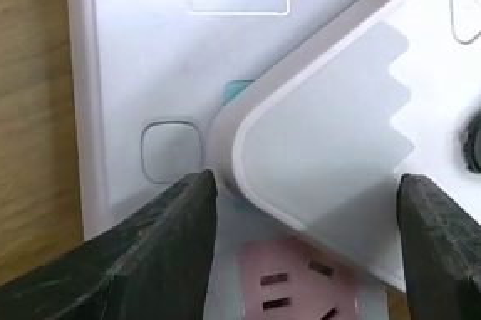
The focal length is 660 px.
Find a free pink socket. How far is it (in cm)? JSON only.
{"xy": [299, 294], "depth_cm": 16.9}
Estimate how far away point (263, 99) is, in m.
0.147
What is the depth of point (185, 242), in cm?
12.0
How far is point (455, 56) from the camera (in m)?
0.159
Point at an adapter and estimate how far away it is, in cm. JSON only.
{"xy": [372, 104], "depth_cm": 15.3}
